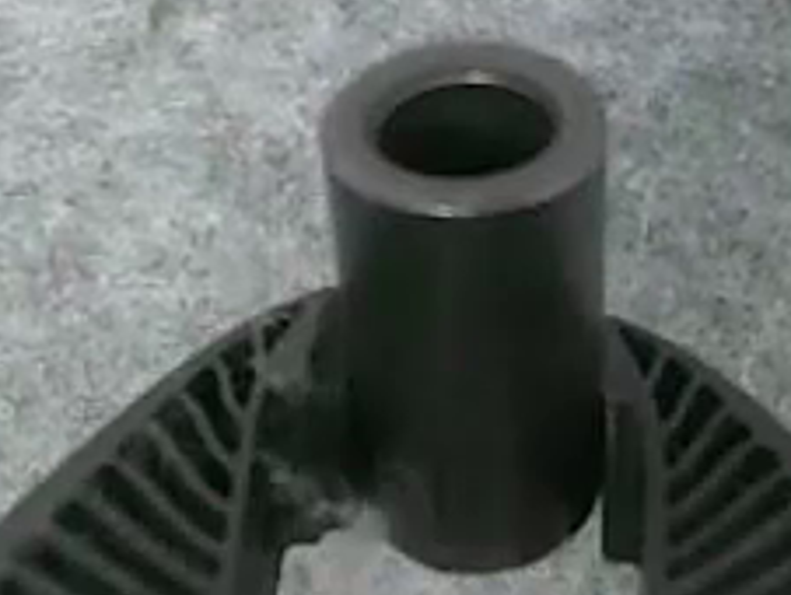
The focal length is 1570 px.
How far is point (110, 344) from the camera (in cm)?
24.2
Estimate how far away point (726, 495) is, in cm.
11.1
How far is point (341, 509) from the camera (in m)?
0.12
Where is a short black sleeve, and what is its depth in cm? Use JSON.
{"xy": [460, 306], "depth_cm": 11.1}
